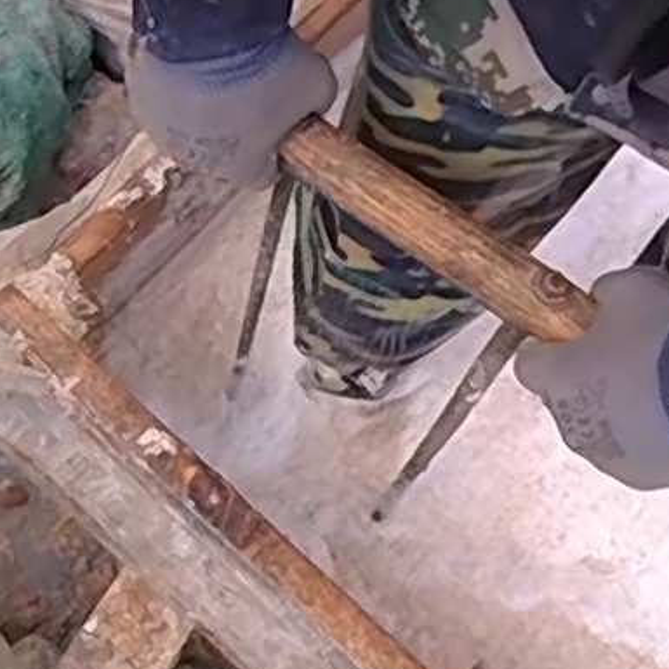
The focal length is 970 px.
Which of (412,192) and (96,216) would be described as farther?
(96,216)

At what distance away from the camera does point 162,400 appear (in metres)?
1.02

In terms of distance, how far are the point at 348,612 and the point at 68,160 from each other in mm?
1488

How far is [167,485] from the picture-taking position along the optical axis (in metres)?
0.79

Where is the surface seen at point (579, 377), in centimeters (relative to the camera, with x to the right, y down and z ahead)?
(11.5, 2.0, 47.8)

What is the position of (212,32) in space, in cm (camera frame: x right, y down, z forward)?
(-5.9, -14.7, 45.8)

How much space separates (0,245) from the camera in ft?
3.62

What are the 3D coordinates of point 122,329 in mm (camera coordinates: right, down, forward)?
(-229, -6, 1032)

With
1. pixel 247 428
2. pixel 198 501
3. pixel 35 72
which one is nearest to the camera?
pixel 198 501

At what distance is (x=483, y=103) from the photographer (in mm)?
565

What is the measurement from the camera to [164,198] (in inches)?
35.21

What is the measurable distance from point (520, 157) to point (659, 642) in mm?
625

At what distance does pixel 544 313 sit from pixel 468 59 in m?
0.15

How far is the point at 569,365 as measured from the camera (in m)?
0.49

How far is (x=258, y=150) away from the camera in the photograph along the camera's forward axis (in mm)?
509

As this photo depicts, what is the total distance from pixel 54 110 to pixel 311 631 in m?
1.32

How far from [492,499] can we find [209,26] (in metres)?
0.71

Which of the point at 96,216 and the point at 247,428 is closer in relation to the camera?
the point at 96,216

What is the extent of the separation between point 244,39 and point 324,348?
1.261ft

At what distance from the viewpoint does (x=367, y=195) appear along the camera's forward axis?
1.702 ft

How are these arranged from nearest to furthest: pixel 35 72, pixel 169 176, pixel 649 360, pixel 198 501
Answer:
pixel 649 360 → pixel 198 501 → pixel 169 176 → pixel 35 72

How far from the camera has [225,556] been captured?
30.46 inches

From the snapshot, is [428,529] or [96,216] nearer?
[96,216]
